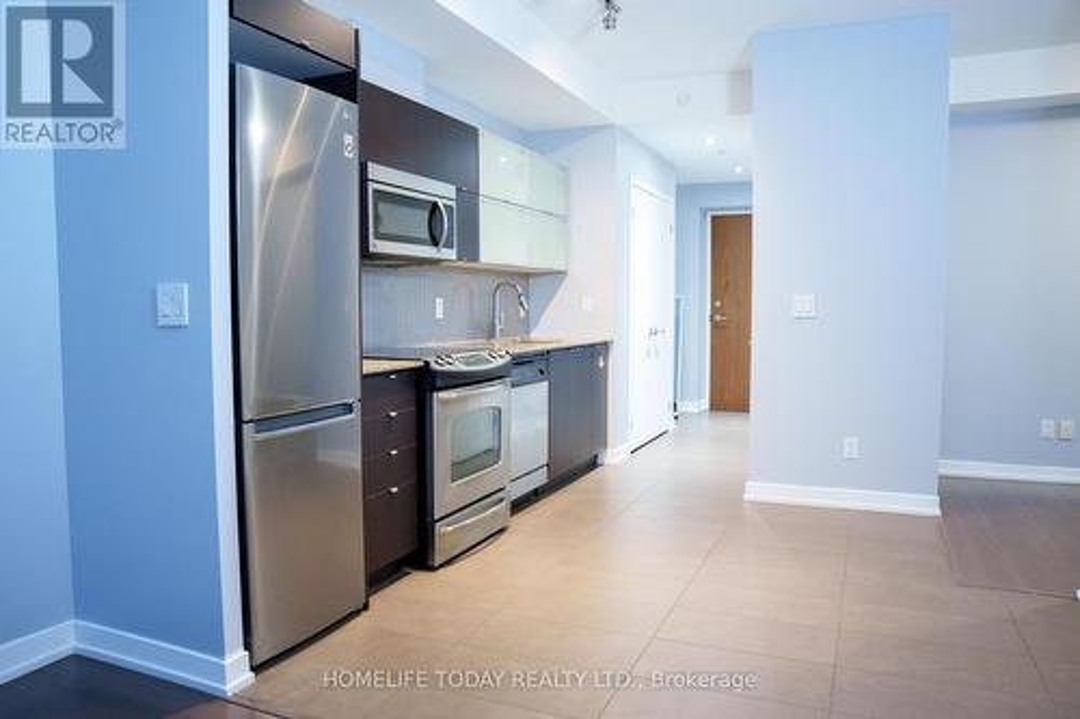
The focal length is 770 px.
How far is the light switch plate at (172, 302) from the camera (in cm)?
222.7
